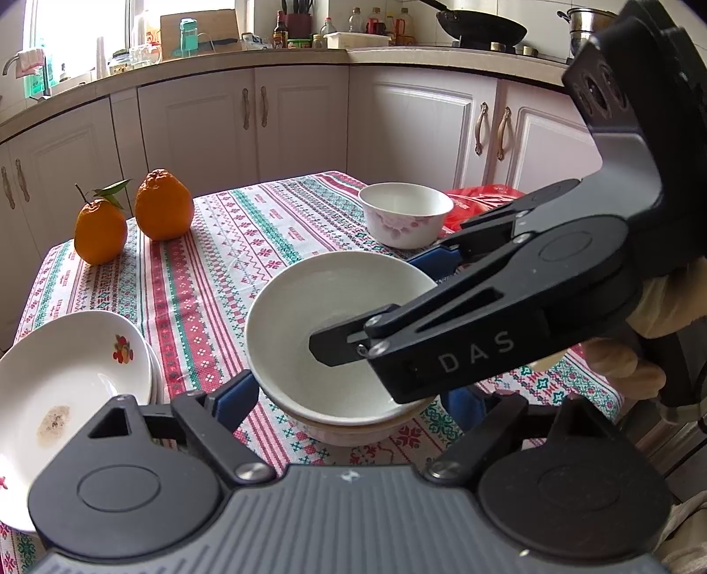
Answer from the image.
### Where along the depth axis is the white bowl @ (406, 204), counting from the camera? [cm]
The distance between the lens and the white bowl @ (406, 204) is 41 centimetres.

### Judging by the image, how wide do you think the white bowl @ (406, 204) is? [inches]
Edge to edge, the white bowl @ (406, 204) spans 3 inches.

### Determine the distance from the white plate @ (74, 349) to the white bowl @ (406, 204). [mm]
A string stretched from the white plate @ (74, 349) to the white bowl @ (406, 204) would measure 395 millimetres.

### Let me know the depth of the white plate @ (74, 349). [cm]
From the viewpoint of this photo, the white plate @ (74, 349) is 19 centimetres away.

